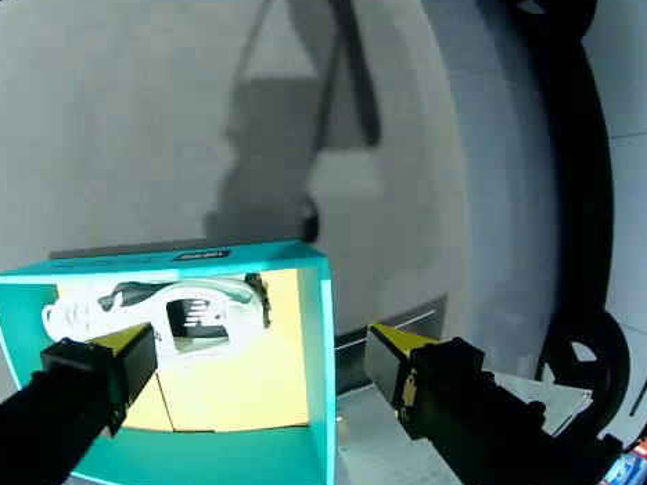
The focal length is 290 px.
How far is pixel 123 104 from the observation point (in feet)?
0.951

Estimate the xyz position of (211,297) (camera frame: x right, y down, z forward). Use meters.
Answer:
(-0.103, 0.052, 0.256)

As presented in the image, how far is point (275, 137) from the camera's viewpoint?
1.129 feet

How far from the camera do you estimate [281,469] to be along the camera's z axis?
0.300m

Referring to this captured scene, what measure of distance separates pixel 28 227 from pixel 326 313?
0.441 meters

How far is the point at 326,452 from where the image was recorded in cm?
26.3

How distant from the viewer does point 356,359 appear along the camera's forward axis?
405mm

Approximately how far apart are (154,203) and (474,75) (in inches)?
21.77

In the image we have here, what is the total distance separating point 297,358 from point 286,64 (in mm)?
397

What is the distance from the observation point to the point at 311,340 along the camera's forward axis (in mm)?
314

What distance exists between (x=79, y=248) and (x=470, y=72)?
0.680 m

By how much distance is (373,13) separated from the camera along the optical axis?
1.165 ft

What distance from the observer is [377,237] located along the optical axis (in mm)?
390

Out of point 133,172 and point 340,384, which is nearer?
point 133,172

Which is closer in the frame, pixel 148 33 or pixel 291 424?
pixel 148 33

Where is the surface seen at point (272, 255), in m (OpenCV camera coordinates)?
(-0.045, 0.012, 0.255)

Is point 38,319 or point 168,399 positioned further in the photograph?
point 168,399

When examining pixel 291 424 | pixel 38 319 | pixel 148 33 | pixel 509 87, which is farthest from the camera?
pixel 509 87

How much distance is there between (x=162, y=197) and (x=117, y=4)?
345mm

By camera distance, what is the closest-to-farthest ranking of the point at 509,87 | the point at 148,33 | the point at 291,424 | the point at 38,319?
1. the point at 38,319
2. the point at 148,33
3. the point at 291,424
4. the point at 509,87

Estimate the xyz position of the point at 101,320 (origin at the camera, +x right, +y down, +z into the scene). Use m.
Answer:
(-0.234, 0.091, 0.242)

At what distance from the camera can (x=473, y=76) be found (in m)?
0.410

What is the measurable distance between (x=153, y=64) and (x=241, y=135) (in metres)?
0.169
